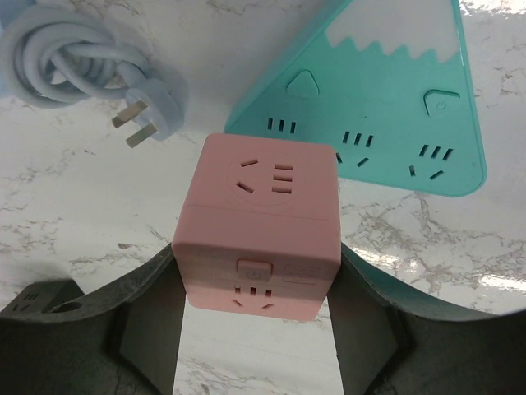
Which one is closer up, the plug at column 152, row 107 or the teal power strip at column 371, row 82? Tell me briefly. Looks like the teal power strip.
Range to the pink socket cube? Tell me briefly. Maybe 10.7 cm.
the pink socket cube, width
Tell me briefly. roughly 5.7 cm
